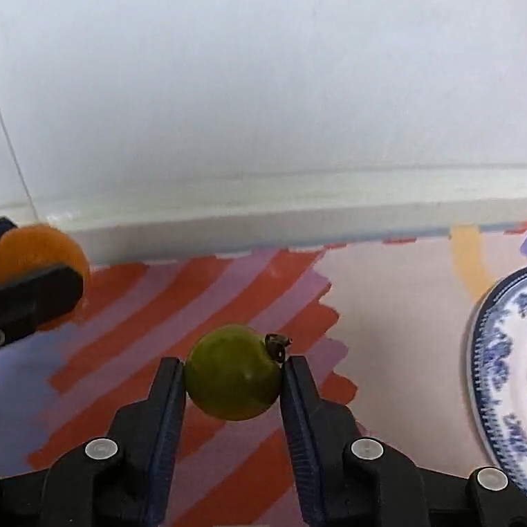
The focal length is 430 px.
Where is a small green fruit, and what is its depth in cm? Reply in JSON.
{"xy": [232, 382], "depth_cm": 10.5}
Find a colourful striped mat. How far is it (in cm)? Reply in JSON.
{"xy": [213, 290], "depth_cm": 28.8}
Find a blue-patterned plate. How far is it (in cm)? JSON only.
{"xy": [500, 353], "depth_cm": 20.9}
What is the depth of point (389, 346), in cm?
23.8
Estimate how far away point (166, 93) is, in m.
0.249
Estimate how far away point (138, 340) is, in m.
0.262
